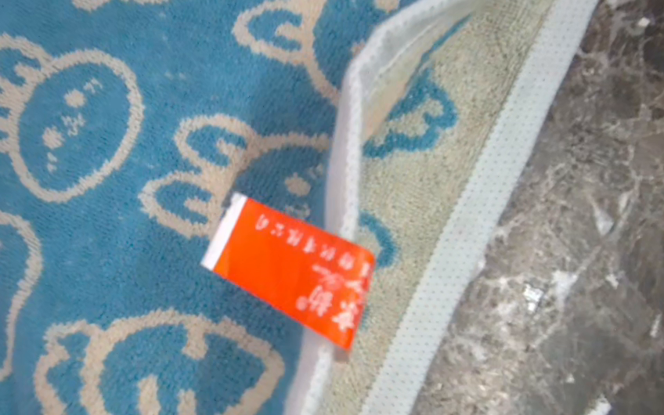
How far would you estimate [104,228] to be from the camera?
16.0 centimetres

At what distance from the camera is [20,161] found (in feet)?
0.528

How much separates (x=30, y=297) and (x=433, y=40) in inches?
5.89

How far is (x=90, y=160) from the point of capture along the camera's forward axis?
16.3 cm

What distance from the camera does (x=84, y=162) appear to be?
0.535ft

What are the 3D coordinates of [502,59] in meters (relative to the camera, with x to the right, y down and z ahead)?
(0.051, -0.042, 0.193)

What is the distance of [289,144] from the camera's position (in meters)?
0.172

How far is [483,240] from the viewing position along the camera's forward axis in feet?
0.596

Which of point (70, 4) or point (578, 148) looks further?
point (578, 148)

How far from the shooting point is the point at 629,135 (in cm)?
19.8

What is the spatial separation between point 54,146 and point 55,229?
0.026 meters

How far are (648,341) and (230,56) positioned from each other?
0.509 ft

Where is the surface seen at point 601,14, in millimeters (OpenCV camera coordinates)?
(83, -56, 204)

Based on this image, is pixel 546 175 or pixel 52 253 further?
pixel 546 175

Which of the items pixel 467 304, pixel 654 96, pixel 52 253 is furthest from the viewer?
pixel 654 96

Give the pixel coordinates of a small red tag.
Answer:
(287,269)

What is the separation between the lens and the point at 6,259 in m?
0.155

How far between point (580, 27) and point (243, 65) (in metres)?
0.109
